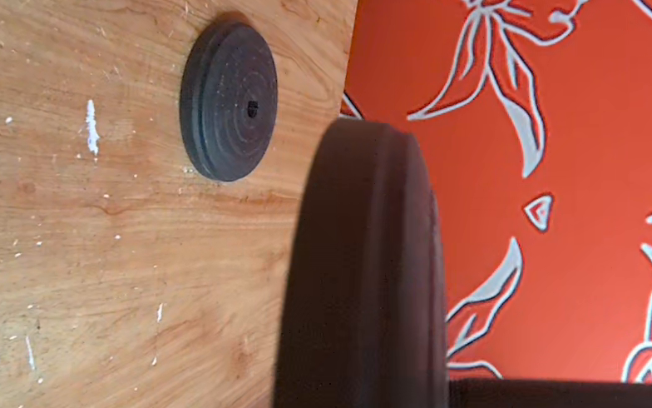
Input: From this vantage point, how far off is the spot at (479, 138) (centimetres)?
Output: 70.1 cm from the camera.
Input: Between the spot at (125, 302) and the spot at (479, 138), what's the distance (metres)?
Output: Just about 0.479 m.
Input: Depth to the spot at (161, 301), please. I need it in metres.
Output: Maybe 0.415 m.
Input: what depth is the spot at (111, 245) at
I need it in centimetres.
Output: I'd estimate 35.7 cm.
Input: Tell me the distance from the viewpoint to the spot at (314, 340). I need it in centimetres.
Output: About 7.7 cm.
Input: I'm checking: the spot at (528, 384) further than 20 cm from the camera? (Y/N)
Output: N
